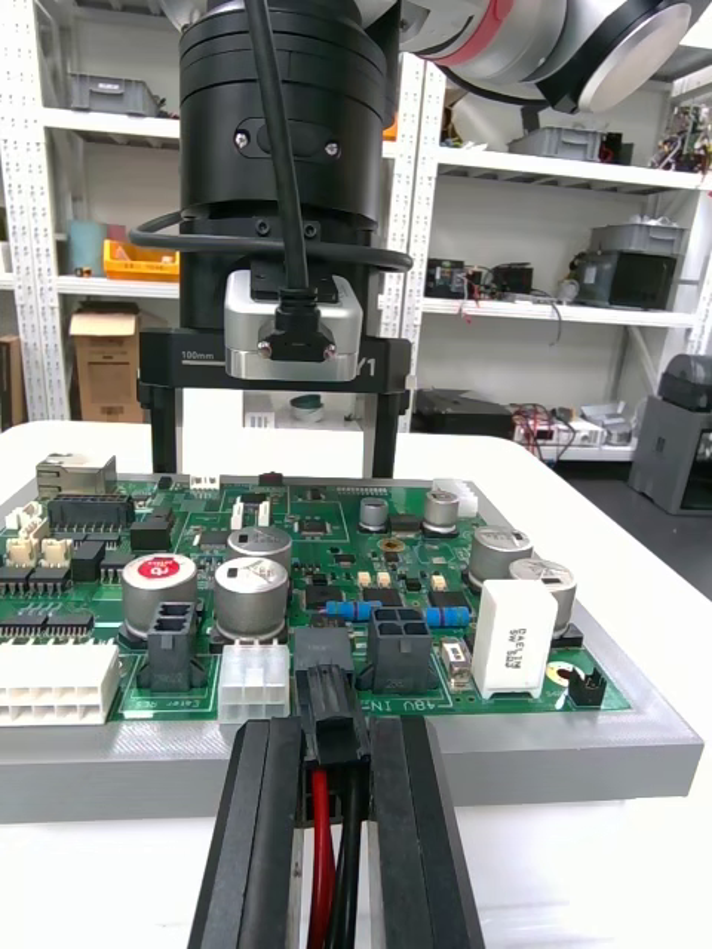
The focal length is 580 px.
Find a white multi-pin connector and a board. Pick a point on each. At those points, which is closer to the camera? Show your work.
White multi-pin connector: pixel (63, 684), depth ~ 12.2 cm
Board: pixel (334, 519), depth ~ 22.8 cm
Depths: 12.2 < 22.8
Closer: white multi-pin connector
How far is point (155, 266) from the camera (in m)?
2.27
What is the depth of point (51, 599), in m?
0.17
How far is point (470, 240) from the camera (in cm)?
283.2
